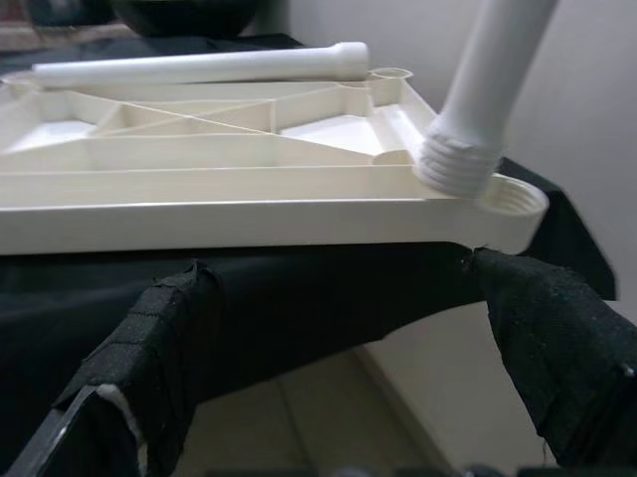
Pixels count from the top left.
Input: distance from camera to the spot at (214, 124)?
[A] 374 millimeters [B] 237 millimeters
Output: A
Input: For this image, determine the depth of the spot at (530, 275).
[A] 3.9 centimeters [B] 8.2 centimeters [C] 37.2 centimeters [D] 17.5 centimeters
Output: B
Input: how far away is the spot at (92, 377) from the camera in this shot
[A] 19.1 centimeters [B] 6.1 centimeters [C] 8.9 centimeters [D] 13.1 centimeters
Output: B
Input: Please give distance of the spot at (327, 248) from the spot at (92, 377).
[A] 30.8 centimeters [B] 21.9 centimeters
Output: B
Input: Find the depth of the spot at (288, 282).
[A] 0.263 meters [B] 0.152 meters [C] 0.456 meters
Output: A
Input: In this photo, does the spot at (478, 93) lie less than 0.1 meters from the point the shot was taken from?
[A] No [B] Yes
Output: A
